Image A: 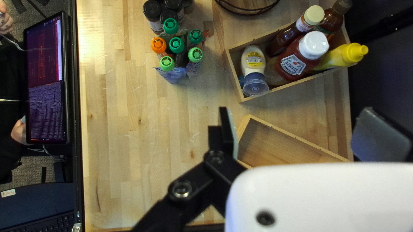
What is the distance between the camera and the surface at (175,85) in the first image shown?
63.7 centimeters
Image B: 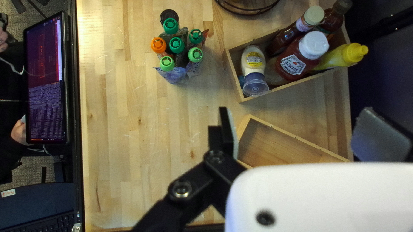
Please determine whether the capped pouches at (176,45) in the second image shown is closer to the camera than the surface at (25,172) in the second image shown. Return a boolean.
True
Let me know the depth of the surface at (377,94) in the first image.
75.3 centimeters
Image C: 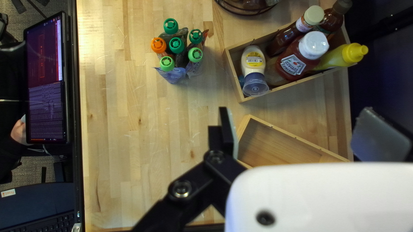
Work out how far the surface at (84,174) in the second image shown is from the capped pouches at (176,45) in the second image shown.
43.9 centimeters
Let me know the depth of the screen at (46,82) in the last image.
64.7 centimeters
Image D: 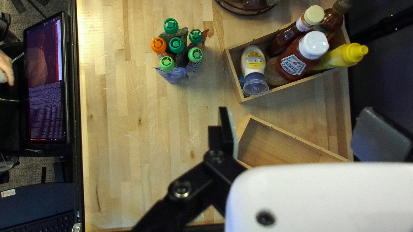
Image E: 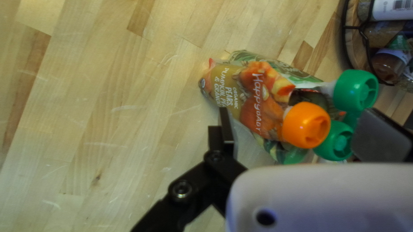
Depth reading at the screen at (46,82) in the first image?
64.7 centimeters
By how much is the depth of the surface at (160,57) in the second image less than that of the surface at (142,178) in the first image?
11.6 centimeters
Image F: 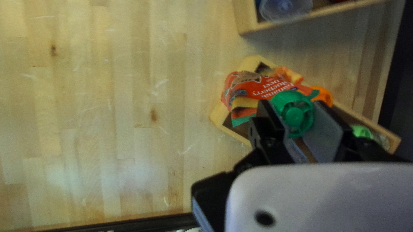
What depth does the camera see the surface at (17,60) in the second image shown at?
81.3 centimeters
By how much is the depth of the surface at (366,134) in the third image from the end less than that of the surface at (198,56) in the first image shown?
35.6 centimeters
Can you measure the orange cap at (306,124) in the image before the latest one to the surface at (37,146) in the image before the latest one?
25.2 centimeters
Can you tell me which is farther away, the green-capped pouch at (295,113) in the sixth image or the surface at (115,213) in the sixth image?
The surface at (115,213) in the sixth image
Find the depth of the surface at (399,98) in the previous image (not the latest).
49.1 centimeters
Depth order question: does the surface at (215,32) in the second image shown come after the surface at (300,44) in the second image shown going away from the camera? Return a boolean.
True
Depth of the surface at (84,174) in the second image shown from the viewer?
62.3 centimeters
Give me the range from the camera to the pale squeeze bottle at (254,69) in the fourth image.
55.4 centimeters
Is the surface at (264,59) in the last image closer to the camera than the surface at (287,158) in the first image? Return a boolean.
True
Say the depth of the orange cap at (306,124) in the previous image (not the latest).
14.9 centimeters
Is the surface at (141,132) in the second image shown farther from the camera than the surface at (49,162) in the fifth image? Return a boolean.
True
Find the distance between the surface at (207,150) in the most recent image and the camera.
41.2 centimeters
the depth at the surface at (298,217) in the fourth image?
6.3 centimeters
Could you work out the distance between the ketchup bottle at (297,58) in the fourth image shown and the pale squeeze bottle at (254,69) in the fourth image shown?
10.1 centimeters
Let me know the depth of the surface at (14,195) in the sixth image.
36.3 centimeters
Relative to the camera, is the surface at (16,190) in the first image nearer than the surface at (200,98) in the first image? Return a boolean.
False
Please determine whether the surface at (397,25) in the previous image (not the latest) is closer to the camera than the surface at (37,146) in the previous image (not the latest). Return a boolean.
False
